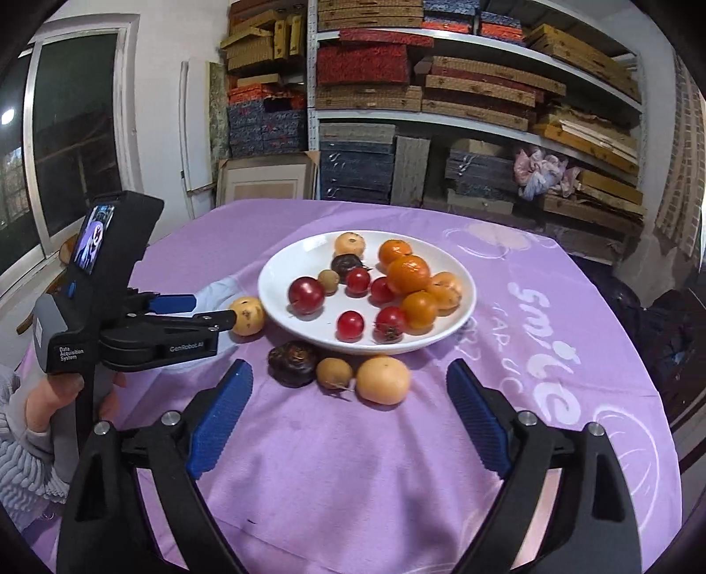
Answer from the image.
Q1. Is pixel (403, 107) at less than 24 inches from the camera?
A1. no

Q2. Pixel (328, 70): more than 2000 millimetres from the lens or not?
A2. no

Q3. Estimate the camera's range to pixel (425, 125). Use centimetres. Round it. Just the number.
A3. 120

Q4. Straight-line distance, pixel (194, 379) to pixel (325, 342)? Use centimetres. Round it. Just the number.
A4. 14

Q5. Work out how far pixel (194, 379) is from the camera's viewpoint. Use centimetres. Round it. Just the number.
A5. 22

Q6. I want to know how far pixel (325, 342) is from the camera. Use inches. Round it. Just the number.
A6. 9

